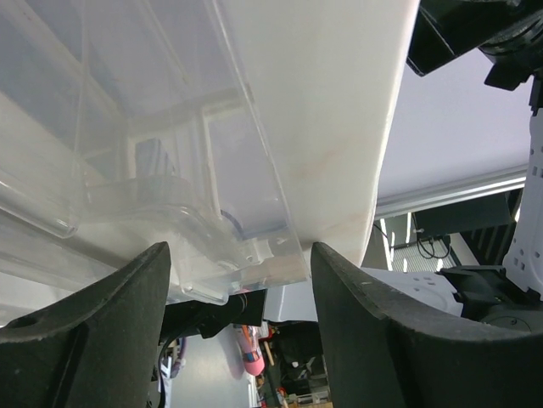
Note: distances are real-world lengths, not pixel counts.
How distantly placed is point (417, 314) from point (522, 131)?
77.2 centimetres

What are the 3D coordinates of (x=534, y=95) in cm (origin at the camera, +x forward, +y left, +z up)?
(35.8, -24.3, 10.1)

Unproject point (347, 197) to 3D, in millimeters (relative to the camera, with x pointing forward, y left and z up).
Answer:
(133, -27, 2)

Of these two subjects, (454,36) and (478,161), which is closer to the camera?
(454,36)

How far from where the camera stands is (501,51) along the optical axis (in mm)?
300

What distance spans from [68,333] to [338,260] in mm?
83

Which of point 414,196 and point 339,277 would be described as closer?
point 339,277

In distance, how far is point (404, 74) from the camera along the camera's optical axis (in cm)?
63.3

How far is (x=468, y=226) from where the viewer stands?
3.028 feet

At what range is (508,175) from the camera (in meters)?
0.743

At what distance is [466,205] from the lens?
0.888 meters

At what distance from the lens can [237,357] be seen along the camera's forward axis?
2.500 ft

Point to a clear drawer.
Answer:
[235, 256]

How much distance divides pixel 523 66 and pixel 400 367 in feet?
1.129

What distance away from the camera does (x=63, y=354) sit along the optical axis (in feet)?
0.193

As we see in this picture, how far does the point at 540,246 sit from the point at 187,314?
13.86 inches

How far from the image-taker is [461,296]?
15.09 inches

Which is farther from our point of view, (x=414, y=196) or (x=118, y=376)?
(x=414, y=196)
